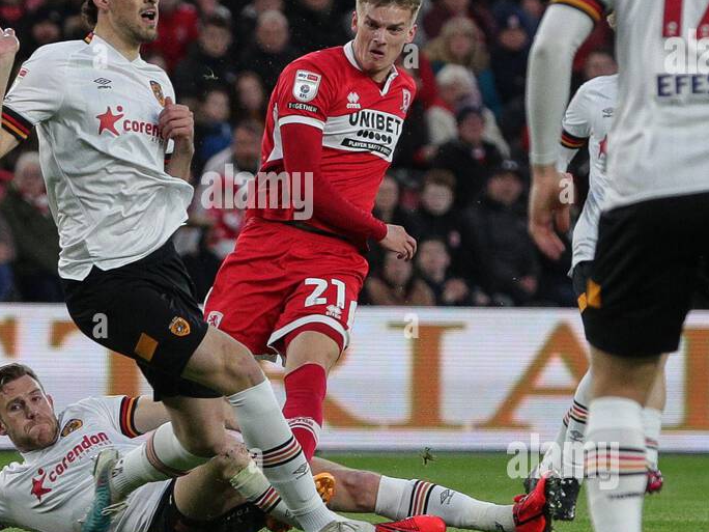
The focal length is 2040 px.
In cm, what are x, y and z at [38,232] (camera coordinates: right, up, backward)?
(-240, 25, -1537)

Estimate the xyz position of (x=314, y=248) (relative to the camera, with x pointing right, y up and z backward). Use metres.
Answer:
(-0.17, 0.08, -8.84)

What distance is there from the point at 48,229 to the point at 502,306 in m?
3.50

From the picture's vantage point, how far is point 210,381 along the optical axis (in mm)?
7396

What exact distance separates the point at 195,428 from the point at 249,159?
7319mm

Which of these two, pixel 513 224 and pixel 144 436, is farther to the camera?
pixel 513 224

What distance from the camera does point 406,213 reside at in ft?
51.8

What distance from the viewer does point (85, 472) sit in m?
8.48

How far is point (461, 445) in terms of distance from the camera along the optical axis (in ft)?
48.3

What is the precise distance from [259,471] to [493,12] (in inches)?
402

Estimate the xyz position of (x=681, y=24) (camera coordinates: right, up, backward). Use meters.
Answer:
(0.88, 0.65, -5.53)

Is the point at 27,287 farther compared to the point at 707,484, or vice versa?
the point at 27,287

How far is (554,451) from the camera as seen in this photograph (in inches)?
369

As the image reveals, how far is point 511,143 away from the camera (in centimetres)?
1690

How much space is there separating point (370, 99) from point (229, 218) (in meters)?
6.28

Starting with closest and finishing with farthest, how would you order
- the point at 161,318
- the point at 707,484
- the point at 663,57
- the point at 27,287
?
1. the point at 663,57
2. the point at 161,318
3. the point at 707,484
4. the point at 27,287

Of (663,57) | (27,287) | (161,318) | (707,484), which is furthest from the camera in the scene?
(27,287)

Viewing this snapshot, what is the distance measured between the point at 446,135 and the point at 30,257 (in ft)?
11.5

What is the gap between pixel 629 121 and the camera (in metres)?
5.64

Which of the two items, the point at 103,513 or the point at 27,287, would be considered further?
the point at 27,287

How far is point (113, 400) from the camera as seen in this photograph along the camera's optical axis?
8851 millimetres

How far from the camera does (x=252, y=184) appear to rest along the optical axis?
30.5ft

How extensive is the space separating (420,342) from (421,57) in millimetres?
3320
